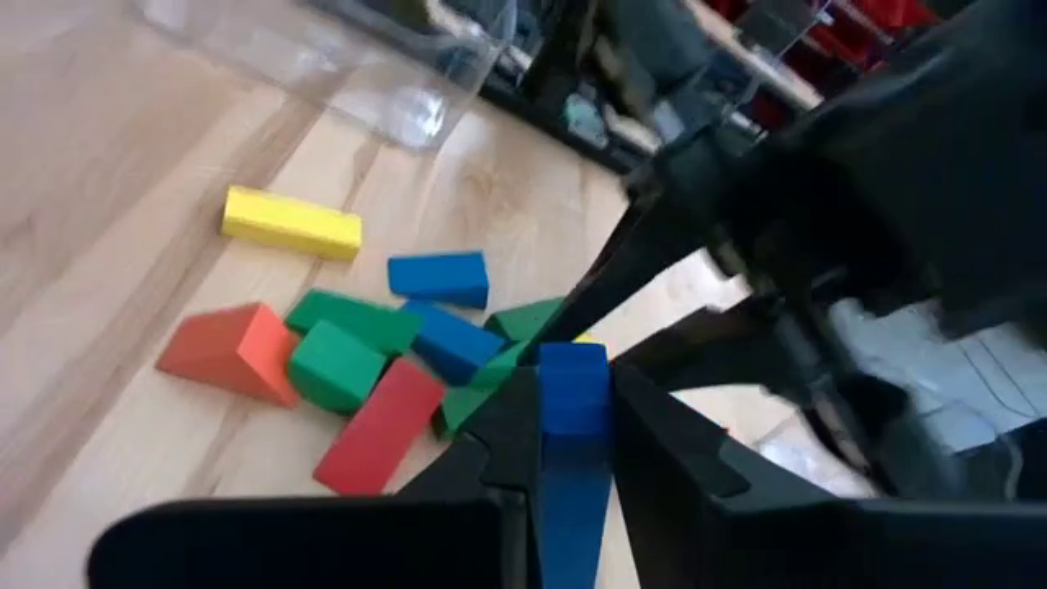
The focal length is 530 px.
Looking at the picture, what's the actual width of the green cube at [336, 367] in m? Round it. I'd put it at 0.04 m.
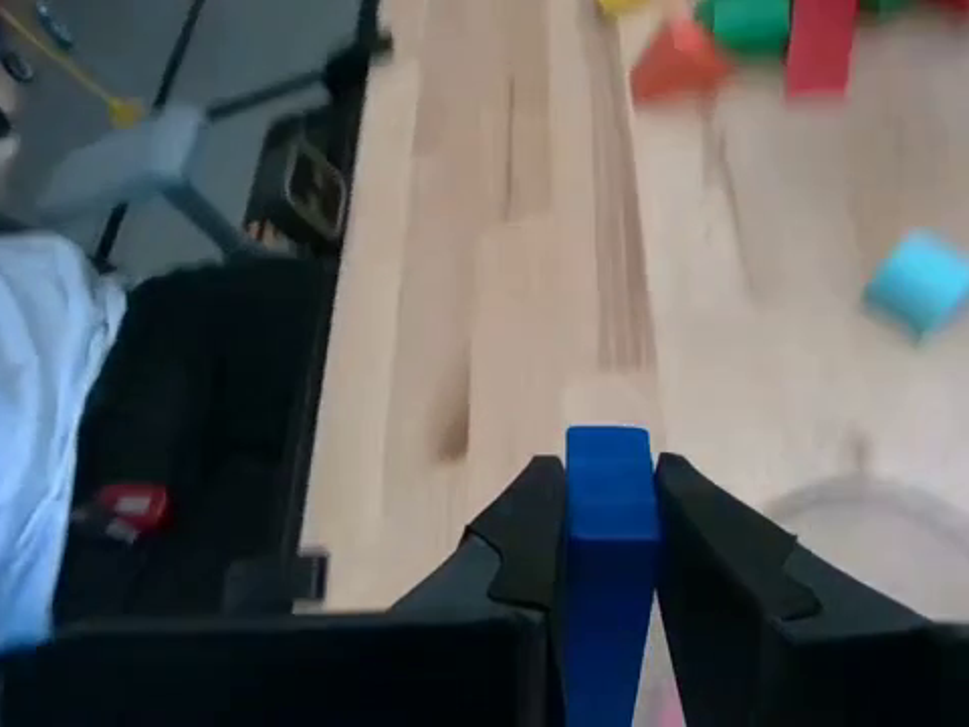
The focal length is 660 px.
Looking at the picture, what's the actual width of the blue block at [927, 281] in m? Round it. I'd put it at 0.03 m.
